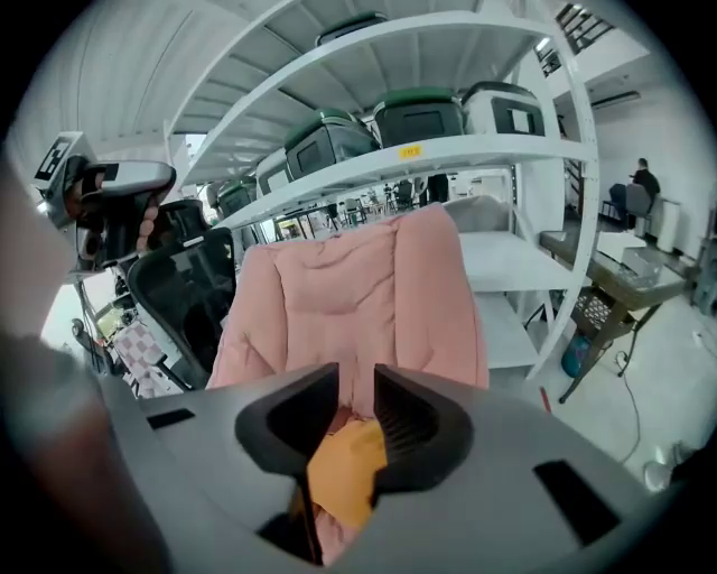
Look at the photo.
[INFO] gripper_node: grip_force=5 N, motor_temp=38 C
In this picture, how far from the camera is the spot @ (448, 158)? A rough figure will do. Answer in a sentence. -> From where the picture was taken, the spot @ (448, 158) is about 15 in away.
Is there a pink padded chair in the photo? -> Yes, there is.
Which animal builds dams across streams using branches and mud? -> The beaver.
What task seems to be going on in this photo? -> A gripper seems to be picking up or placing a soft yellow-orange item at the pink chair.
Camera distance of pixel (360, 151)? A rough figure will do. Answer in a sentence. -> In camera coordinates, pixel (360, 151) has a depth of 19 in.
closer to camera: pixel (353, 313) or pixel (266, 172)? Answer in a sentence. -> In this photo, of pixel (353, 313) and pixel (266, 172), the one closer to the camera is pixel (353, 313).
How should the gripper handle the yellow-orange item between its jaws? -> Close the jaws gently and lift slowly, so that it doesn't slip or snag on the chair.
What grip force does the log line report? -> The log line reports a grip force of 5 N.
distance camera pixel (295, 341)
A rough figure will do. Answer in a sentence. -> The range from the camera to pixel (295, 341) is 20 in.
